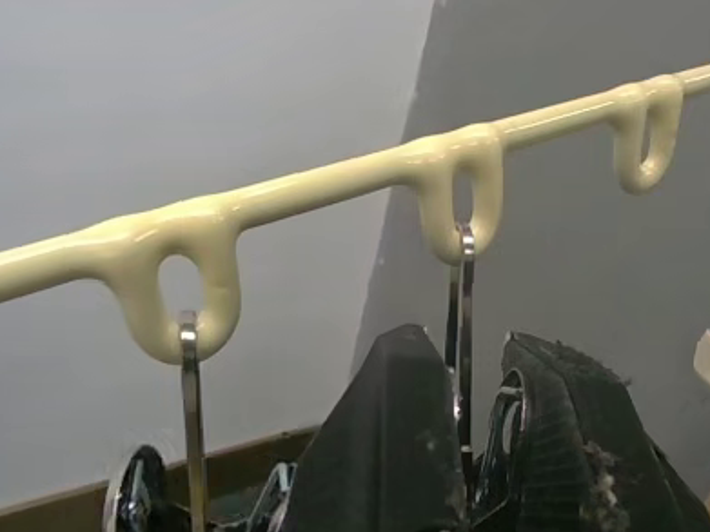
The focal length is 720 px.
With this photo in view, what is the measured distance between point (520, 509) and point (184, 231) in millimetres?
56

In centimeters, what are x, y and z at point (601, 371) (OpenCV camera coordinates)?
(3.0, 1.3, 8.6)

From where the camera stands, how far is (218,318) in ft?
0.349

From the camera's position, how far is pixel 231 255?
104mm

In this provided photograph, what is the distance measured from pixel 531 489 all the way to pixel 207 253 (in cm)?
5.4

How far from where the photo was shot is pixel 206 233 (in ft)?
0.331

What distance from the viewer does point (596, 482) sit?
0.065 metres

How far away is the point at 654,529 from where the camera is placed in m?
0.061

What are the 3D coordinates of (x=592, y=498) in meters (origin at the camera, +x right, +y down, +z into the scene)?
(0.022, 0.022, 0.064)

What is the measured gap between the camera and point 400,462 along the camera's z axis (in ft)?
0.218

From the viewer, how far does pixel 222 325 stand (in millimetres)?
107

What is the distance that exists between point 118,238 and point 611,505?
0.068m

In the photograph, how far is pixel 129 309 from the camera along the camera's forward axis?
10.0 cm

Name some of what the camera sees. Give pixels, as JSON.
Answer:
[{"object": "metal clip", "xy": [465, 423]}]
